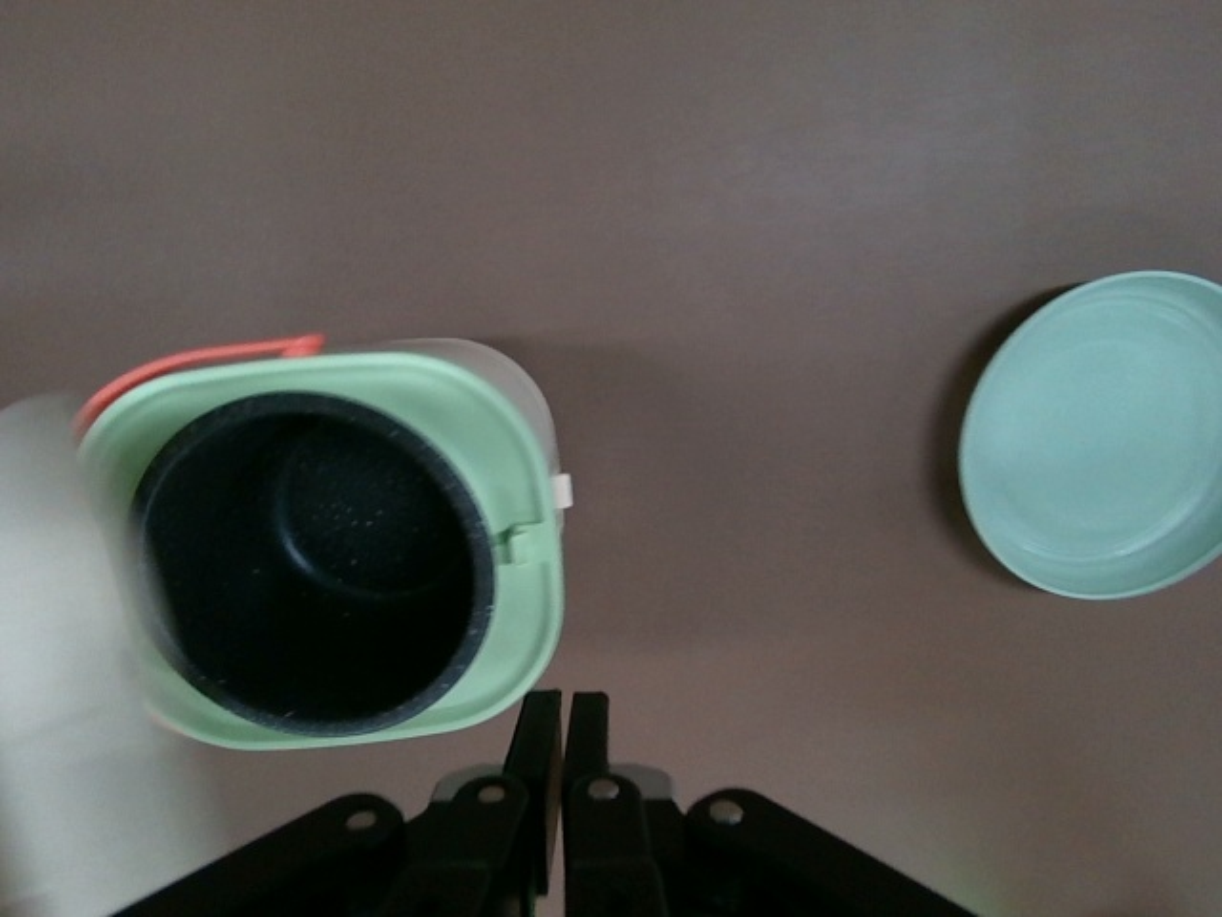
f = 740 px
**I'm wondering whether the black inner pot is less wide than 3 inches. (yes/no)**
No

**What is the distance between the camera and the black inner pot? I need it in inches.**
~15 inches

